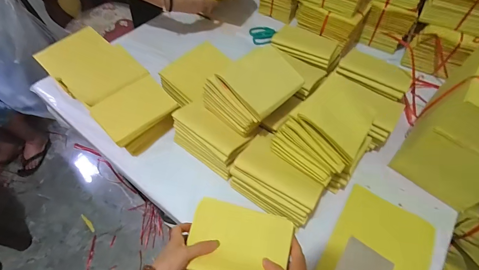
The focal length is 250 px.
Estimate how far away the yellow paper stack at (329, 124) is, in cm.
47.5
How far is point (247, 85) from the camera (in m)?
0.47
